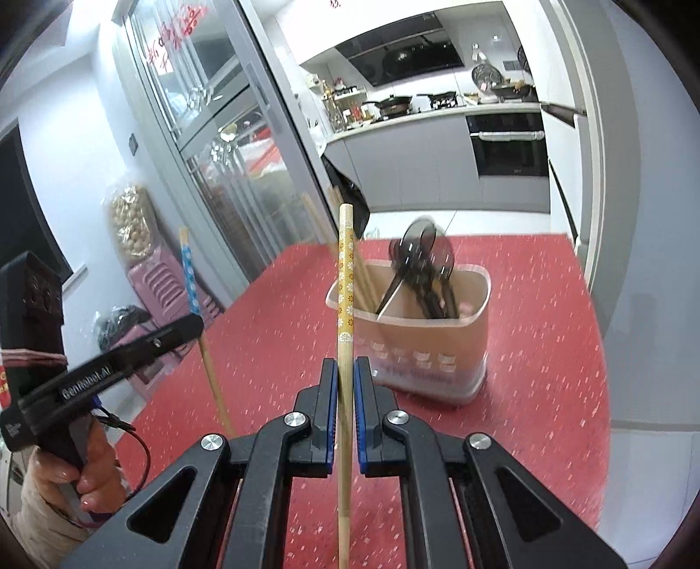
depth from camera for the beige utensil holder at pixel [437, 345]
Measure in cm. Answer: I'd estimate 22 centimeters.
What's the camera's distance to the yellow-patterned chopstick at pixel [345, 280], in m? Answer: Estimated at 0.13 meters.
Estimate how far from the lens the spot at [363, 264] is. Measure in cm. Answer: That's 30 centimeters.
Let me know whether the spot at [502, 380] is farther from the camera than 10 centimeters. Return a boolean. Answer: true
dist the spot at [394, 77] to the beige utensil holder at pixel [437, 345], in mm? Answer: Roughly 2484 millimeters.
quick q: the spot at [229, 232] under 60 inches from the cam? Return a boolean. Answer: true
